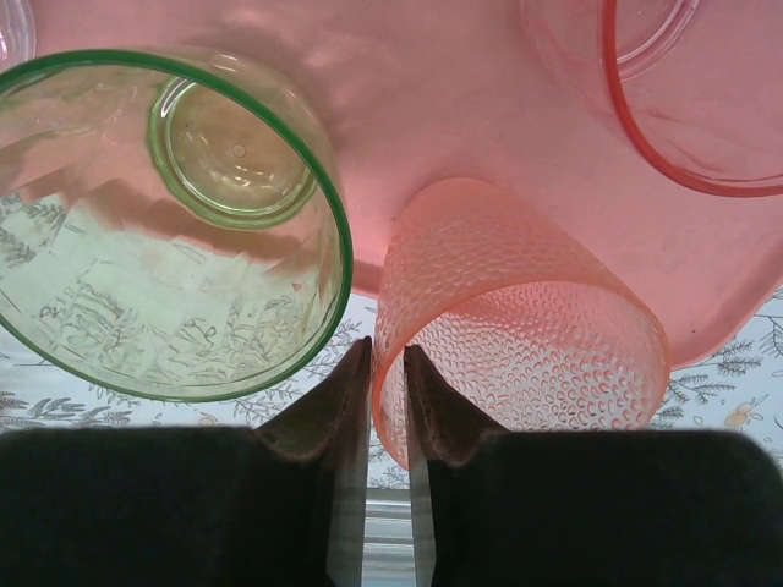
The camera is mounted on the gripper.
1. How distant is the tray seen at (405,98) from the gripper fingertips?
about 93 millimeters
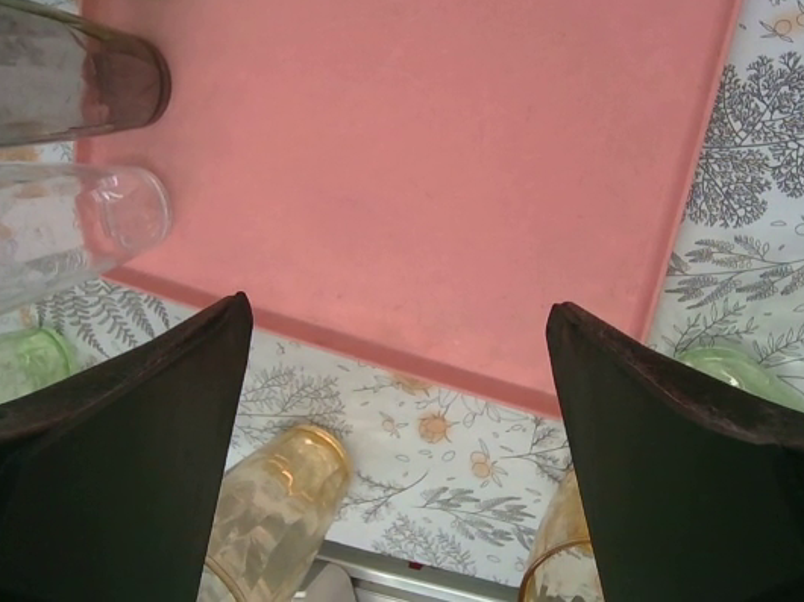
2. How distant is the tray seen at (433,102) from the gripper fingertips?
about 206 millimeters
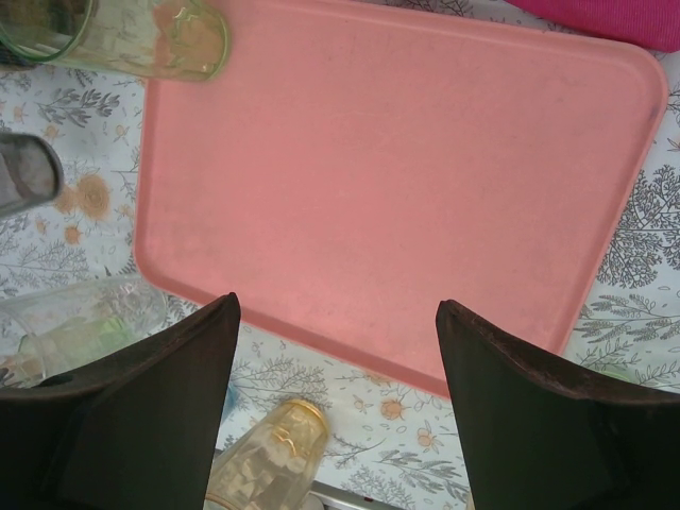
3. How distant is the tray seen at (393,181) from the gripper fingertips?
about 188 millimeters
